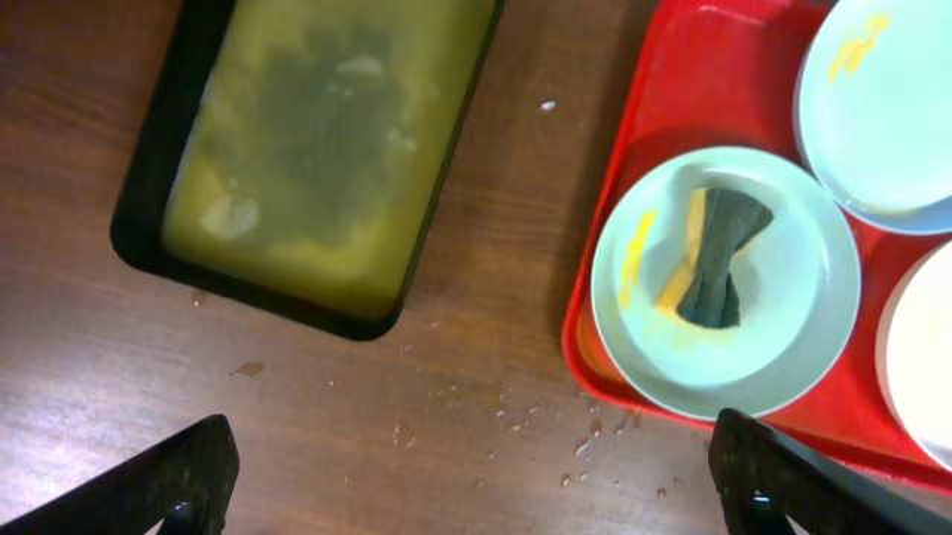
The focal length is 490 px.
Question: Relative to the gripper, how far over to the left or right is the black tray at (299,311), in centimeters?
Answer: left 11.9 centimetres

Question: Advance the TCP 10 centimetres along its approach direction: would it remain short of the black tray?
Answer: yes

